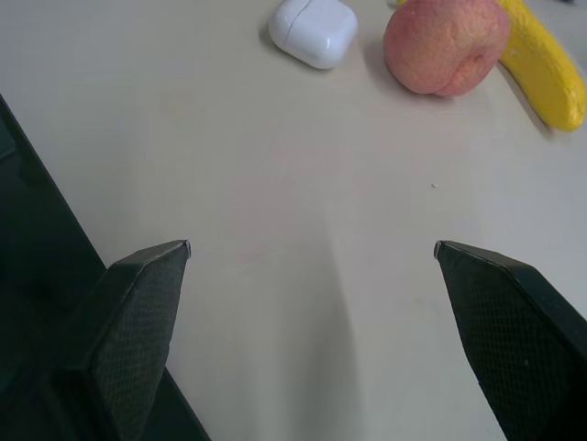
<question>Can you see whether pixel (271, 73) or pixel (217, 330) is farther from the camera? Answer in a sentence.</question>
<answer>I think pixel (271, 73).</answer>
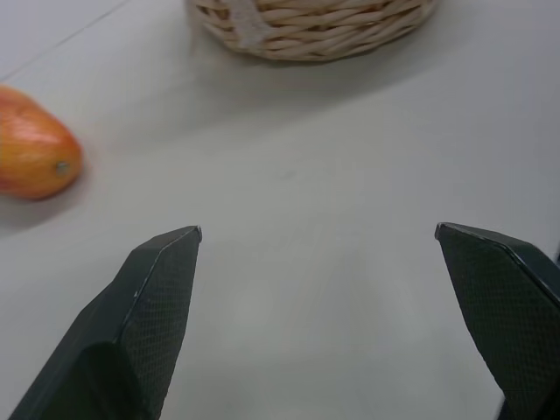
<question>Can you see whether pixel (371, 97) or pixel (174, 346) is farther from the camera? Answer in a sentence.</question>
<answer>I think pixel (371, 97).</answer>
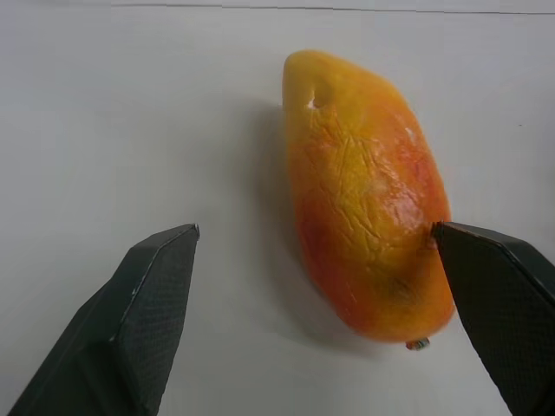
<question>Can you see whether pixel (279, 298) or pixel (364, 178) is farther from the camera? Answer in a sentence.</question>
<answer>I think pixel (279, 298).</answer>
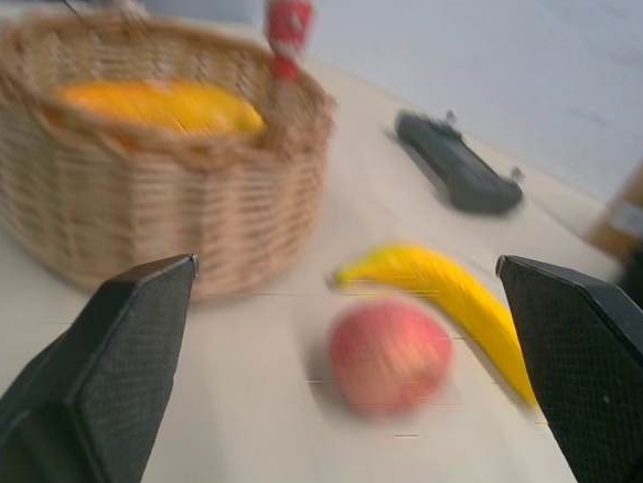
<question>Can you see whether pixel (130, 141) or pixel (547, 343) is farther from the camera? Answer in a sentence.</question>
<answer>I think pixel (130, 141).</answer>
